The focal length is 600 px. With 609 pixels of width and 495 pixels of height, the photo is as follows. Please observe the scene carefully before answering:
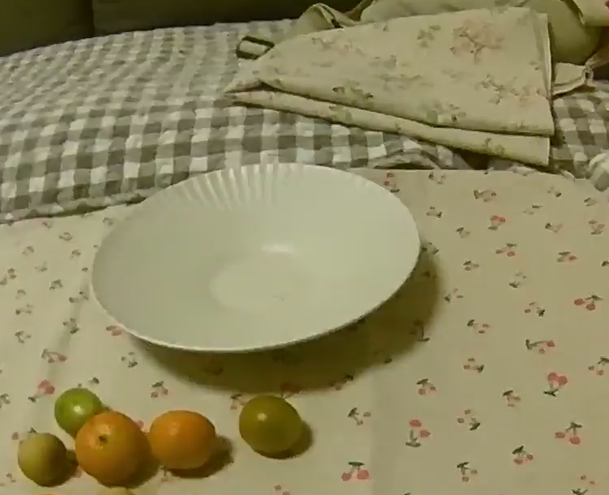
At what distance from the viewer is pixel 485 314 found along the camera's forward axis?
1.216 feet

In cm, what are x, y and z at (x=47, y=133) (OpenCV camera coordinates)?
(-24.6, -12.2, 55.6)

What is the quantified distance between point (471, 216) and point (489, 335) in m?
0.13

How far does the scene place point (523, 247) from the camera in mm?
414

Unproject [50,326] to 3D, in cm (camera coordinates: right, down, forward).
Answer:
(-17.7, 5.1, 39.5)

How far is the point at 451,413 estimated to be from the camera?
310mm

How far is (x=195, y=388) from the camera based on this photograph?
13.40 inches

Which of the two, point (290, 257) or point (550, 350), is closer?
point (550, 350)

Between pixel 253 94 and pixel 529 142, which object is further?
pixel 253 94

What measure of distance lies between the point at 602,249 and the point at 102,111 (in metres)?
0.47

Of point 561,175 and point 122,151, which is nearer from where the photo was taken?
point 561,175

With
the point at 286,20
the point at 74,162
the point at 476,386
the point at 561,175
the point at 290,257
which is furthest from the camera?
the point at 286,20

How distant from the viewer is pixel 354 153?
20.16 inches

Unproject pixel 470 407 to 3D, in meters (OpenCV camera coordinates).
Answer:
(0.092, 0.083, 0.313)

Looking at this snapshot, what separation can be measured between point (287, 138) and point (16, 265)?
25.6 centimetres

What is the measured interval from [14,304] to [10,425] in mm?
131

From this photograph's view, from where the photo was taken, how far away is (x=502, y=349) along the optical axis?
0.34 m

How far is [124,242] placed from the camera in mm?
417

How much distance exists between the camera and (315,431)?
0.31 m

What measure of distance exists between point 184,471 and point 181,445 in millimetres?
22

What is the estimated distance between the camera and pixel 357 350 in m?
0.36

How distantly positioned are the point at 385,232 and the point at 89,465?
9.43 inches

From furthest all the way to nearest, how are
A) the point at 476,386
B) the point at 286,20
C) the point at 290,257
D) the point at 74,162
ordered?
the point at 286,20, the point at 74,162, the point at 290,257, the point at 476,386
